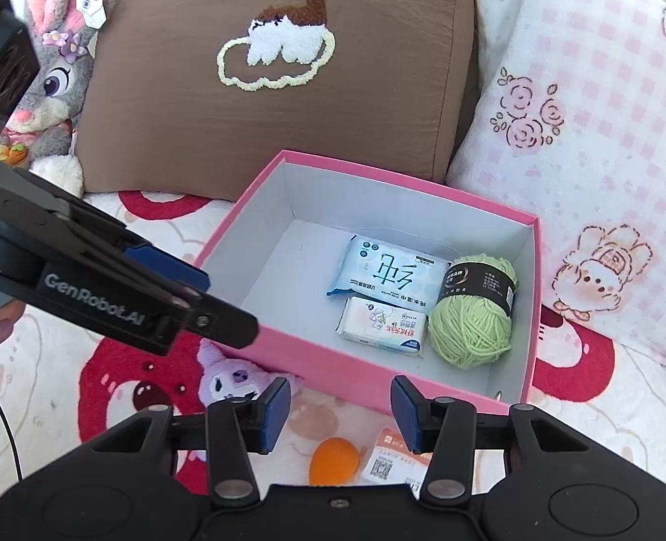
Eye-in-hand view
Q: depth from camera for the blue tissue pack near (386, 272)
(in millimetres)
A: It's 386 millimetres away.
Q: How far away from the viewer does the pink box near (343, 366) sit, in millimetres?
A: Approximately 252 millimetres.
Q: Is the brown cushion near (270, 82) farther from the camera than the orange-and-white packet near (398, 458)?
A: Yes.
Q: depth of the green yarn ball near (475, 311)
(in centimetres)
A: It's about 30 centimetres away.
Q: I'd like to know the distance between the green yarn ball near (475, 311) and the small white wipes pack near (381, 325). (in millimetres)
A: approx 95 millimetres
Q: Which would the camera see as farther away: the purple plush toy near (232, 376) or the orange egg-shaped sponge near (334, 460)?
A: The more distant is the purple plush toy.
